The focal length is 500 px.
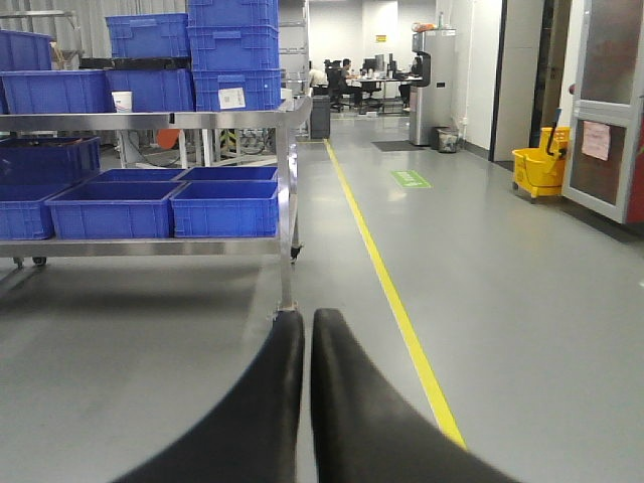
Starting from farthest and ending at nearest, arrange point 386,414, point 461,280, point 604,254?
point 604,254 → point 461,280 → point 386,414

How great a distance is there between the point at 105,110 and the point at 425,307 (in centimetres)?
153.3

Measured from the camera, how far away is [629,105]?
2.800 meters

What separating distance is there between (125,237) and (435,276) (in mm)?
1462

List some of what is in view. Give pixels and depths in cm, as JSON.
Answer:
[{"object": "steel shelf", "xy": [152, 121], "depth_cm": 175.3}]

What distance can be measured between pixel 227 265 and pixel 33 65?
1.270 metres

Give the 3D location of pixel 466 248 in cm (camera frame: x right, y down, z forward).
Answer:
(87.3, 16.6, 284.9)

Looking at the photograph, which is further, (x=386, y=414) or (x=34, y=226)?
(x=34, y=226)

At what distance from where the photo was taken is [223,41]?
1834 mm

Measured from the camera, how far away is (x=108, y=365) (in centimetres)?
177.9

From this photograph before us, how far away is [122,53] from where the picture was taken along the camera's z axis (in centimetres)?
191.0

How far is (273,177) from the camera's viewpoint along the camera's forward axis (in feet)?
7.393

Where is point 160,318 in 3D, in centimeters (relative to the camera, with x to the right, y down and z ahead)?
(-64.5, 42.0, 209.6)

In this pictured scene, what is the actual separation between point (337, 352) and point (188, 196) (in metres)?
2.095

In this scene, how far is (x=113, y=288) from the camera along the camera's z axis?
7.827 ft

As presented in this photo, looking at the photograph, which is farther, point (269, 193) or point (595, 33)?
point (595, 33)

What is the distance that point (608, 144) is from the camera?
9.792 feet

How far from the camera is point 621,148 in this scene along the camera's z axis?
287.0cm
